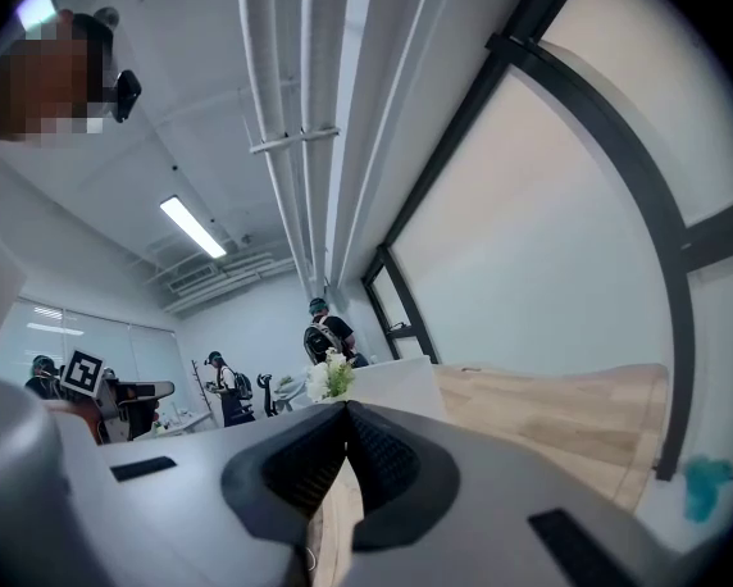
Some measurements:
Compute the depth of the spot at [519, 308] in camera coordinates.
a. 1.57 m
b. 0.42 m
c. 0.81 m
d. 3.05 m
c. 0.81 m
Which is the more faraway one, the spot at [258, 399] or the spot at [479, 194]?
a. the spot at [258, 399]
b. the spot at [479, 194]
a. the spot at [258, 399]
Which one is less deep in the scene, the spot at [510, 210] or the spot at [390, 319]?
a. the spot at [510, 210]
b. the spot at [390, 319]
a. the spot at [510, 210]
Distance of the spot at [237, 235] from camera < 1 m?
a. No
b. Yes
a. No
